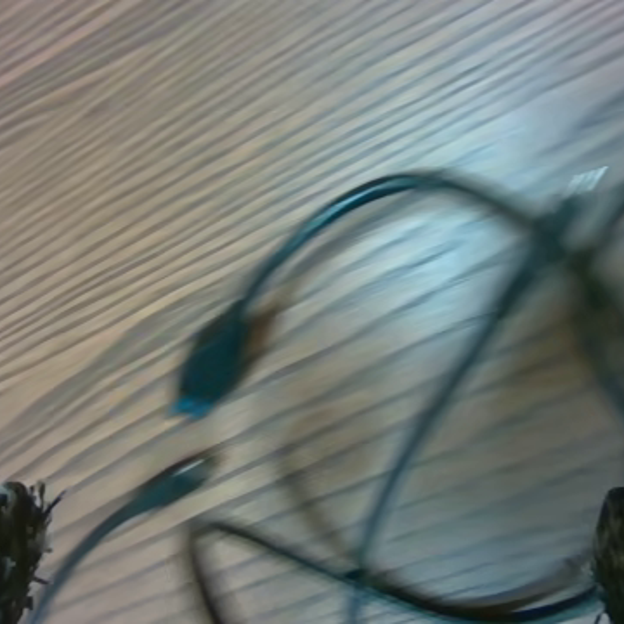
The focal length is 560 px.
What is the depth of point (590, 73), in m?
0.140
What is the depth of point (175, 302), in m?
0.183
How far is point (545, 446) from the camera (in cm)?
14.9
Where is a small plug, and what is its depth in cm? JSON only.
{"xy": [214, 366], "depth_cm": 18.0}
